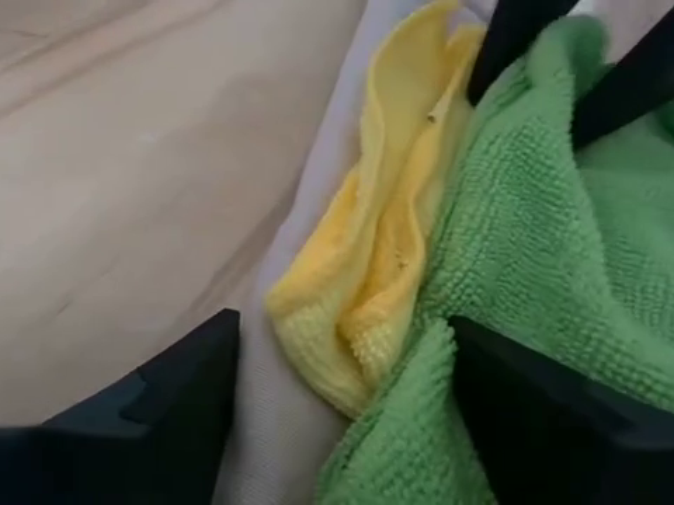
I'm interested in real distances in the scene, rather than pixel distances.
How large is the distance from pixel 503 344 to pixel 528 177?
45mm

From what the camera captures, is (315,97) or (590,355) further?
(315,97)

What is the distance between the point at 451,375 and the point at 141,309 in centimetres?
7.0

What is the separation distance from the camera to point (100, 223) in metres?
0.10

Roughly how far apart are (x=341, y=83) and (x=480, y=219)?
0.07 m

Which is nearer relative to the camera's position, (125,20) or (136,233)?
(136,233)

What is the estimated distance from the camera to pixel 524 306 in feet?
0.35

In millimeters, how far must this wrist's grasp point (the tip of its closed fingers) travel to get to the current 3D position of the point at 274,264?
24

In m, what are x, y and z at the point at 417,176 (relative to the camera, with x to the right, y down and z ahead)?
(0.020, -0.020, 0.118)

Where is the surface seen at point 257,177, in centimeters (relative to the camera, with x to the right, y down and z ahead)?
(-2.3, -2.1, 12.7)

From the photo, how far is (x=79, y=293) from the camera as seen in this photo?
0.10 m

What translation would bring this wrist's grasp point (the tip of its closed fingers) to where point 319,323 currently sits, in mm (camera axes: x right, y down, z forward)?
(-6, -4, -14)

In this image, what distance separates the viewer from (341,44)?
0.17 meters

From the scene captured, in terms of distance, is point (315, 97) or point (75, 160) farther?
point (315, 97)

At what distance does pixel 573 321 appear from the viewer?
0.340 ft

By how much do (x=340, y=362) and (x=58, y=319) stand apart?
6.1 centimetres

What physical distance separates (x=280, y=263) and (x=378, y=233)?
0.082ft

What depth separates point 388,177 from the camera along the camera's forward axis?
11.5 cm

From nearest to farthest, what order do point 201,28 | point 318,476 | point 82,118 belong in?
1. point 318,476
2. point 82,118
3. point 201,28

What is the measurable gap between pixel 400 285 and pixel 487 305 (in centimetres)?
2.3

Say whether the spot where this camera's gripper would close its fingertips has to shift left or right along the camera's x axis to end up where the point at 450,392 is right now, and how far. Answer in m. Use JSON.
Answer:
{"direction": "right", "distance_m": 0.022}

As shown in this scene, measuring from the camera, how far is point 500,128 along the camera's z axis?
11.8 cm

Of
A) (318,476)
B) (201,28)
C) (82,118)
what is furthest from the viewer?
(201,28)

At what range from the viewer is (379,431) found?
83 millimetres

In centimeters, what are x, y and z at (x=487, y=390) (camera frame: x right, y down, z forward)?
(2.8, 2.6, 8.7)

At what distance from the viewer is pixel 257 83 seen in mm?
142

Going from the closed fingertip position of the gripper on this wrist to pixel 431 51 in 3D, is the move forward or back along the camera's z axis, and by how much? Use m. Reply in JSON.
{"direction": "forward", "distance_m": 0.029}
